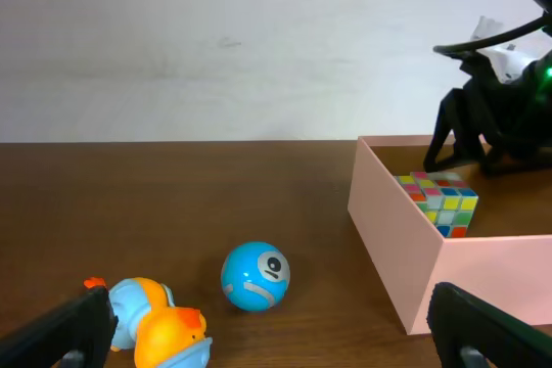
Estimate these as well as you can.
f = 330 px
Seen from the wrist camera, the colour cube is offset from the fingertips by 17 cm right.
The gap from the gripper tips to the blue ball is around 17 cm.
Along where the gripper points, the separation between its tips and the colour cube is 23 cm.
